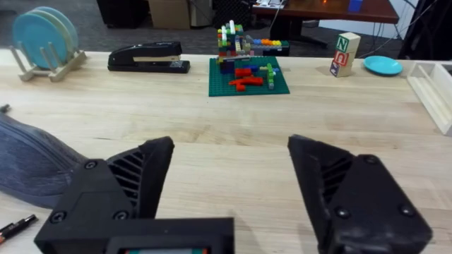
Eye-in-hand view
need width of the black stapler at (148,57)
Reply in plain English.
Maybe 0.061m.
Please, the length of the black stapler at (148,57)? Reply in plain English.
Around 0.161m, longest side.
